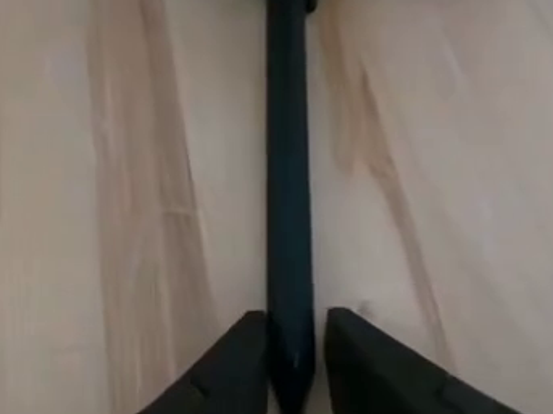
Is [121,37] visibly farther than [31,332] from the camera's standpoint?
Yes

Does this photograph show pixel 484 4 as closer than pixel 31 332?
No

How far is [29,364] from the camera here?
0.324ft

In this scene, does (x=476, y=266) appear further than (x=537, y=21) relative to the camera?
No

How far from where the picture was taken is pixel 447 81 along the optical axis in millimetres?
125

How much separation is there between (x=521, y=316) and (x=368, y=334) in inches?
1.45

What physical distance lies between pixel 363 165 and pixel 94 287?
6.3 cm

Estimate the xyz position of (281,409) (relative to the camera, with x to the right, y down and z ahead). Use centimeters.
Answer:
(0.1, 3.8, 9.5)

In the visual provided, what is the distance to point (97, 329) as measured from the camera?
0.334 ft

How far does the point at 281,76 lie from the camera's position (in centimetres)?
11.7

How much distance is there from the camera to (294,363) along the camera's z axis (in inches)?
3.78

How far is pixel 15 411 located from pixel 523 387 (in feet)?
0.33

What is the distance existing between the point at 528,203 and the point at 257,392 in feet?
0.25

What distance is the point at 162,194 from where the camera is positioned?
112 mm

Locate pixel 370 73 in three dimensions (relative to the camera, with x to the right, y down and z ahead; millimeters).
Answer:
(21, -31, 125)

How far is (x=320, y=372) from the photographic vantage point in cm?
10.1

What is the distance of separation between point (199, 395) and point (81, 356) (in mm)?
45

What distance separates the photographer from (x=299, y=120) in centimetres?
11.4

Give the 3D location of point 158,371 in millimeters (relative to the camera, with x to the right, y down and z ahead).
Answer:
(-23, 32, 100)

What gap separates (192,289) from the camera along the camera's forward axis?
0.346ft

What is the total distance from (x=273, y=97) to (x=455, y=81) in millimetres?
43
